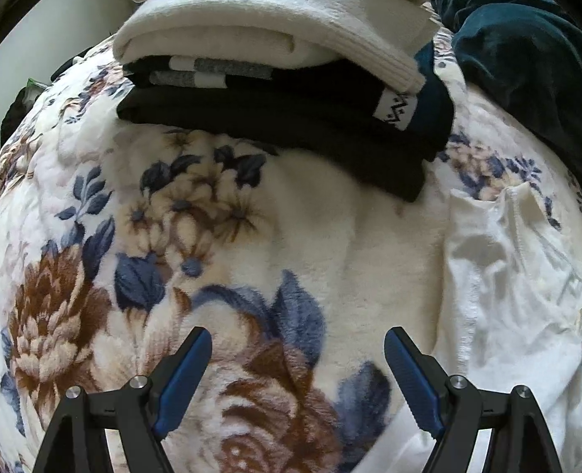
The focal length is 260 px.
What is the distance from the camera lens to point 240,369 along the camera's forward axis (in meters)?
0.132

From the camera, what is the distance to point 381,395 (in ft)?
0.401

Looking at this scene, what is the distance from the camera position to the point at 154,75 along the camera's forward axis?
195 millimetres

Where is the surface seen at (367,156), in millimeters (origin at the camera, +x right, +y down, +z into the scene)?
(56, -60, 177)

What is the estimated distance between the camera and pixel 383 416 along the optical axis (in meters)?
0.116

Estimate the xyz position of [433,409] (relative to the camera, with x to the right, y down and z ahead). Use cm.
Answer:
(4.6, 5.5, 5.8)

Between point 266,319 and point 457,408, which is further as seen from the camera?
point 266,319

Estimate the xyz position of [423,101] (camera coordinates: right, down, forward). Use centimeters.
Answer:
(9.6, -10.2, 15.0)

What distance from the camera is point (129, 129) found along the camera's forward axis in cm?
22.3

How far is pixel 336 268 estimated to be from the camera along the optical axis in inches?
6.13

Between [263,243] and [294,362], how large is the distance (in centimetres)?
7.8

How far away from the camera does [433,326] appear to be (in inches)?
5.22

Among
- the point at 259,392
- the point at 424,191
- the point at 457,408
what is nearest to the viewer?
the point at 457,408

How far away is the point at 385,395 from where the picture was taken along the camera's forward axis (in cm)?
12.2

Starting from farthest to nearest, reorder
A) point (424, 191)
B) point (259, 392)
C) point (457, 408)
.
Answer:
point (424, 191), point (259, 392), point (457, 408)

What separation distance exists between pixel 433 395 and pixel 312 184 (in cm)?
15.2

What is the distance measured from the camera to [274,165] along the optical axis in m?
0.189

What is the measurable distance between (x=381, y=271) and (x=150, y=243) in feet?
0.534

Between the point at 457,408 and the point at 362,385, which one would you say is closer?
the point at 457,408

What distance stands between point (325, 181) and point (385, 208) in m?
0.047

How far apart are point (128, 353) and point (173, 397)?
99 millimetres

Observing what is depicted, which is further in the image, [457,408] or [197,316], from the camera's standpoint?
[197,316]

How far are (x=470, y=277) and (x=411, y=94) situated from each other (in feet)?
0.434
